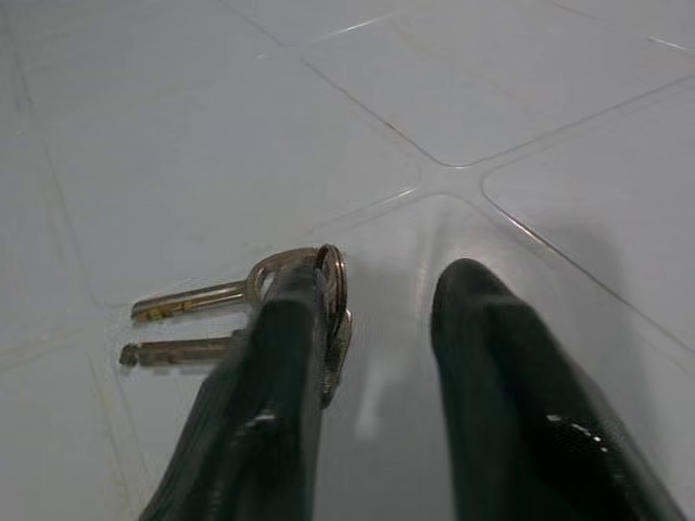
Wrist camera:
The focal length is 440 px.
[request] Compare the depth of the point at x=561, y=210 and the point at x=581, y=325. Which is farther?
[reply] The point at x=561, y=210.
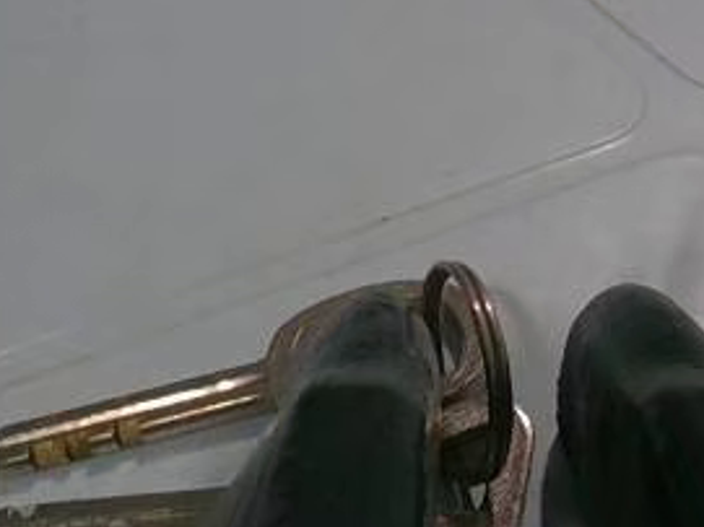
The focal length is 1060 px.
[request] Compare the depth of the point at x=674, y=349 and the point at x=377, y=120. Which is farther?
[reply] The point at x=377, y=120.
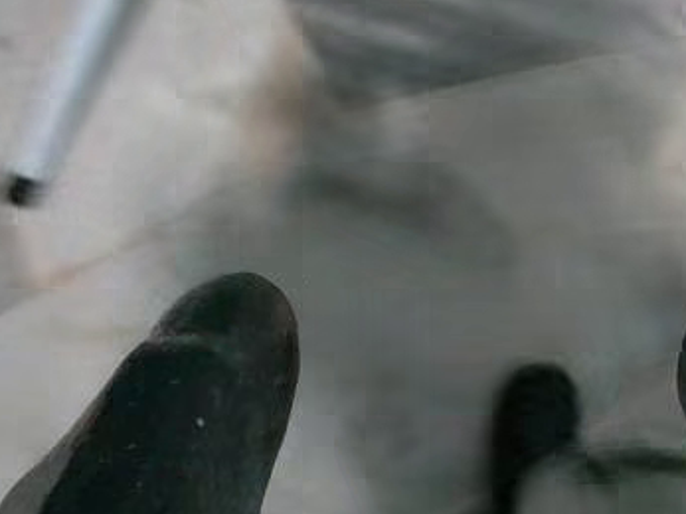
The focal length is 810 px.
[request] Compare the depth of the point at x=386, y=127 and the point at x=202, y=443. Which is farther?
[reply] The point at x=386, y=127.
